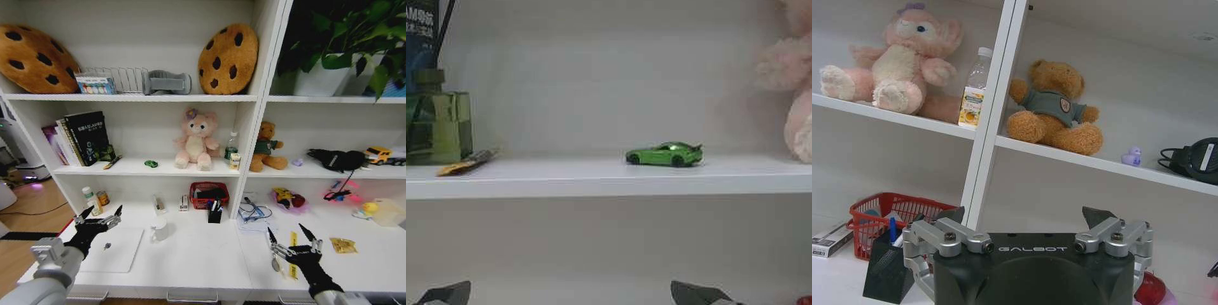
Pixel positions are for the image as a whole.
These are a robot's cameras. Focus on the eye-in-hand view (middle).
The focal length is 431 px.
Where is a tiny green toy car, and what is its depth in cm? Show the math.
Location: (665, 154)
Opposite edges: (625, 154), (703, 154)
Size in the image = 703 - 625 = 78 px
Real size ≈ 8.1 cm
Distance = focal length · real size / size in the image = 431 · 8.1 / 78 = 44.8 cm
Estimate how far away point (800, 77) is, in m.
0.50
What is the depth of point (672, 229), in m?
0.66
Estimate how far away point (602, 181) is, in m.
0.41
